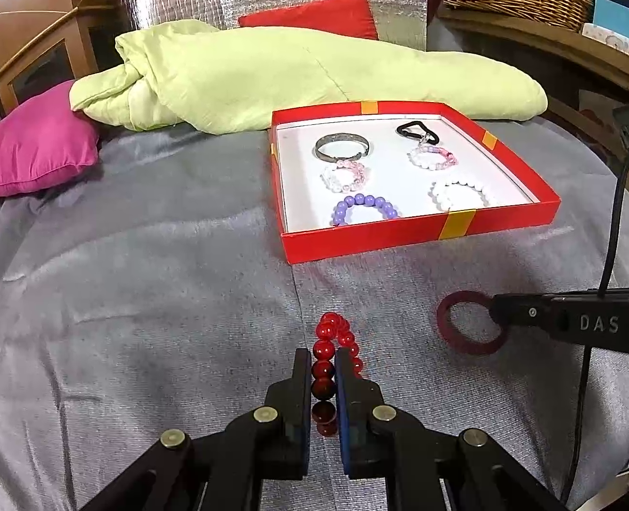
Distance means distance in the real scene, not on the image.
How far would I have to move to get from pixel (246, 281) to pixel (317, 275) in a straight line?
About 5.3cm
which one closer to camera, the grey cover near (124, 297) or pixel (244, 221)? Not visible? Then just say "unknown".
The grey cover near (124, 297)
Find a red box. Give the pixel, then the depth in centimeters. Not visible? Then just say "unknown".
(415, 236), 21.8cm
